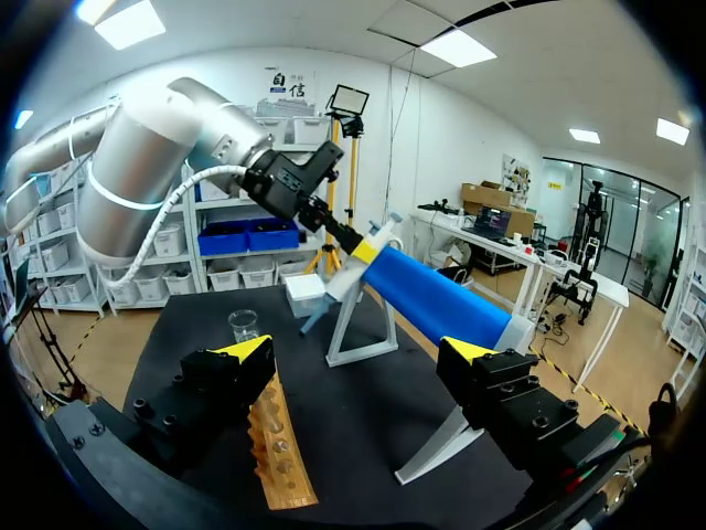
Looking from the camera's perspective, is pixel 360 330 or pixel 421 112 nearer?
pixel 360 330

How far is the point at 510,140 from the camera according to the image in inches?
126.56

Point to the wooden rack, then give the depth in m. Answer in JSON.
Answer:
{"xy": [281, 447], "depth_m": 0.197}

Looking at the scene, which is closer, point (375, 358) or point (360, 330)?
point (375, 358)

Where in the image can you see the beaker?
(244, 325)

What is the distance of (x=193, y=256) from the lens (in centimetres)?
156.9

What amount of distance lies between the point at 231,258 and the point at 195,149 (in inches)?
80.60

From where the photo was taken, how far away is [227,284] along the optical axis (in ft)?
5.898

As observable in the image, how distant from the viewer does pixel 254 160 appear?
22.8 centimetres

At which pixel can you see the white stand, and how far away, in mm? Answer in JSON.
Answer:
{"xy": [364, 353], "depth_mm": 474}

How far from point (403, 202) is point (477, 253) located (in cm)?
135.3

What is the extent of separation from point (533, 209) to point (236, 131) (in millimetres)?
5782

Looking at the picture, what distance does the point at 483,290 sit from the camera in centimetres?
210.4

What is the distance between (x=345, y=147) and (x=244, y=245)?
1.424 metres

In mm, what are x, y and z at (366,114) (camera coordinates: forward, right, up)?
(2237, 102, 1596)

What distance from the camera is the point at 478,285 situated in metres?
2.182

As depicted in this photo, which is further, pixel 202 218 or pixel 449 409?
pixel 202 218

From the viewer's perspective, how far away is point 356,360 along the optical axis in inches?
18.41

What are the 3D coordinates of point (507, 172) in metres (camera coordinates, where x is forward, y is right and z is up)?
(3.399, 2.745, 1.554)

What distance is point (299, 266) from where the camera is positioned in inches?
86.61
